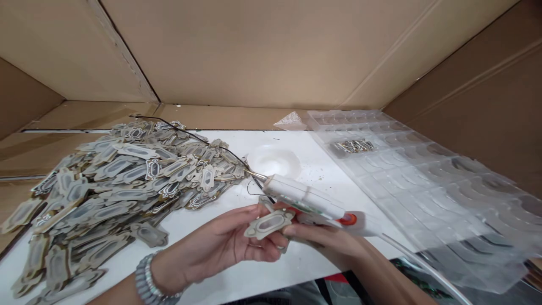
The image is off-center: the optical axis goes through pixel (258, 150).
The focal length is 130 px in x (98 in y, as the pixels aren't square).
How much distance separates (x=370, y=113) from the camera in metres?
0.535

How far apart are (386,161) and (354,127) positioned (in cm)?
17.2

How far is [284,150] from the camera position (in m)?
0.361

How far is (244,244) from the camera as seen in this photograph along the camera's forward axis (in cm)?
16.5

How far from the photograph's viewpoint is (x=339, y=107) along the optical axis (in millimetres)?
573

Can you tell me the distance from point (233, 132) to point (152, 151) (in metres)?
0.215

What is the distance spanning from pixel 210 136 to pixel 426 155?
634 millimetres

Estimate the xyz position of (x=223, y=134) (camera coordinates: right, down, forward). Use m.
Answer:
(-0.102, -0.063, 0.387)

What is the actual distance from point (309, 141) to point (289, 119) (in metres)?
0.121

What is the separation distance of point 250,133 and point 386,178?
0.372 meters

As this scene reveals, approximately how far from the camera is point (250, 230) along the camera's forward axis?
0.460 feet

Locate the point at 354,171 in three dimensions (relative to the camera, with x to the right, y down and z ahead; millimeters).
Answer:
(249, 72, 348)

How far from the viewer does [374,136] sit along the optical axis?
1.537ft

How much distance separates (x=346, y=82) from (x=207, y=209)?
66.0 centimetres

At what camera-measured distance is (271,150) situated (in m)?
0.354

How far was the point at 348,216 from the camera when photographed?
128 mm

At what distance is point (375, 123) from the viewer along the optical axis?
1.559ft

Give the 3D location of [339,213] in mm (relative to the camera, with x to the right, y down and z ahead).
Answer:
(71, 72, 116)
